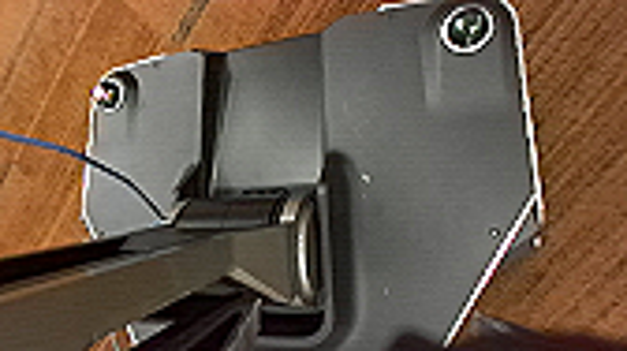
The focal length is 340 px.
If I'm looking through this camera, how far away is the spot at (315,196)? Tell me briefly. About 0.365 metres.
For the spot at (524,147) and the spot at (102,311), whose distance to the camera is larger? Tell me briefly. the spot at (524,147)
What is the direct line distance between the spot at (102,311) and the spot at (438,248)? Tell me briefly. Roughly 0.332 metres in a straight line.
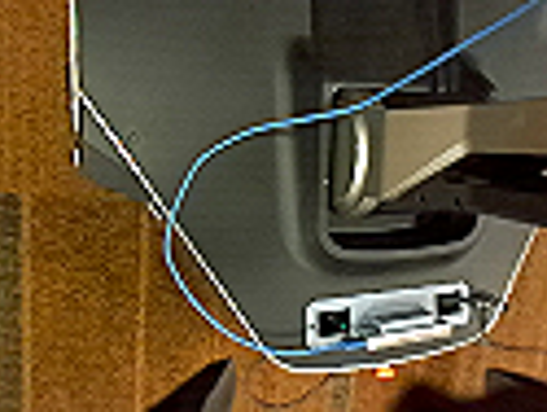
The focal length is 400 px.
If I'm looking through this camera, how far away is the spot at (400,146)? Tell me briefly. About 0.318 metres.
What is the direct line distance between the spot at (356,24) and the spot at (400,146)? Tell me briefly. Roughly 0.209 metres in a straight line.
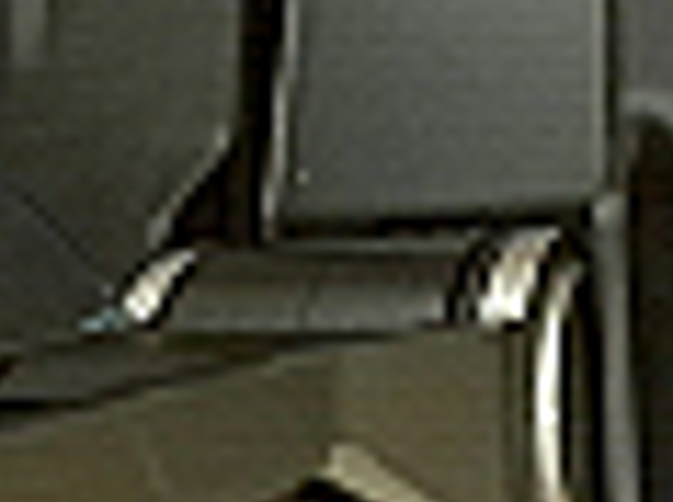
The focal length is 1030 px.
If I'm looking through this camera, how far away is the spot at (211,393)? Tell me briefly. About 0.228 metres.
What is the direct line distance between the spot at (507,496) and the spot at (142,233)? Tell me briefly. Roughly 0.274 metres in a straight line.
